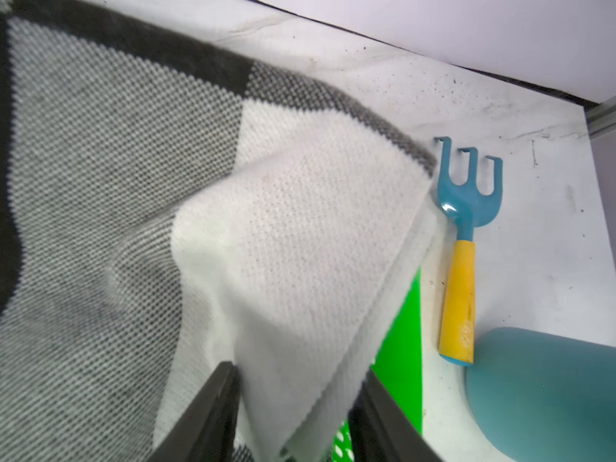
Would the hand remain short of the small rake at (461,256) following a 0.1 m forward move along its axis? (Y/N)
Y

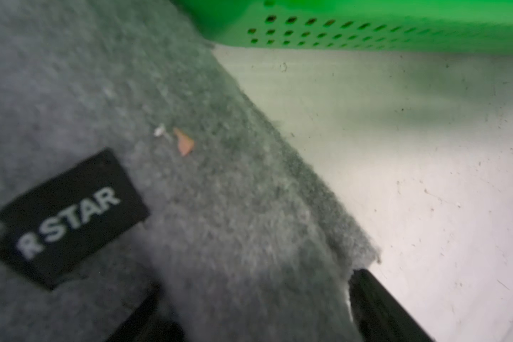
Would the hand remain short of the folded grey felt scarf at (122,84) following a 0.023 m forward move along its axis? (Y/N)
N

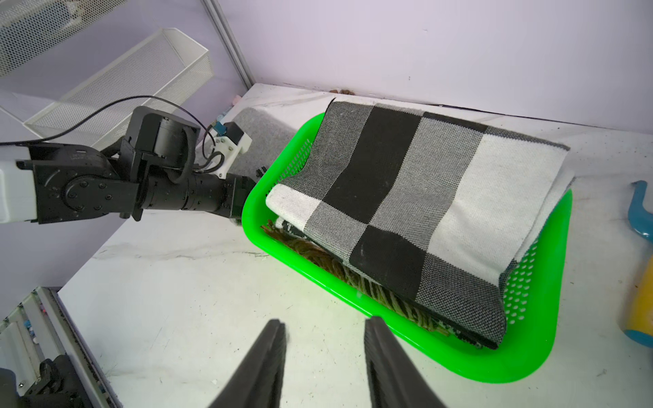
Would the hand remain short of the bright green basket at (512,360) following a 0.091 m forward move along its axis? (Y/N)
N

